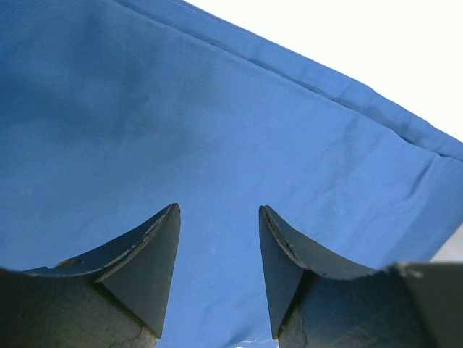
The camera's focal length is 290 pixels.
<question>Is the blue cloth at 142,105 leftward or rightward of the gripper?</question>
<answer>left</answer>
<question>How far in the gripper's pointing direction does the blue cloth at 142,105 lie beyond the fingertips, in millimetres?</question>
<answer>~58 mm</answer>
